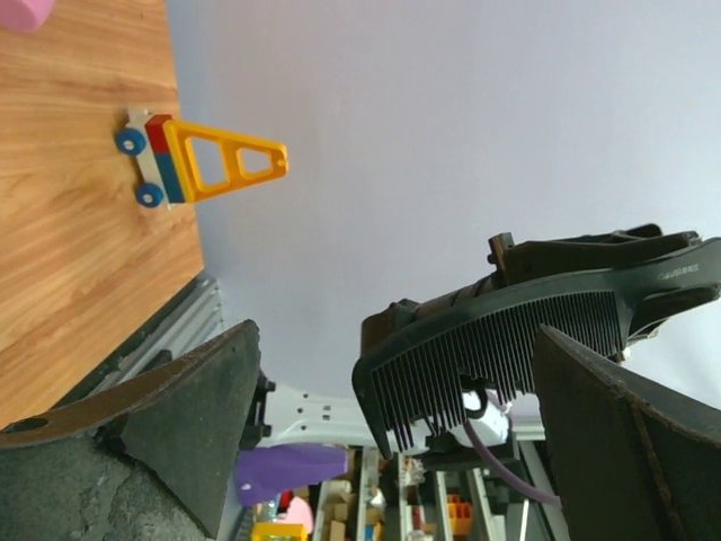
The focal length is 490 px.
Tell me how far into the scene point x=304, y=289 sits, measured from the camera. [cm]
81.5 cm.

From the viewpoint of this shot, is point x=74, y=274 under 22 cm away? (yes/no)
no

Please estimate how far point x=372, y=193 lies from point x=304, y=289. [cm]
I'd say 19.5 cm.

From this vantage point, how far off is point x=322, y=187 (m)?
About 0.752 m from the camera.

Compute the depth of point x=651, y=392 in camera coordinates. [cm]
Somewhere near 8.8 cm.

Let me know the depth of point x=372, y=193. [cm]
The camera is 75.3 cm from point x=372, y=193.

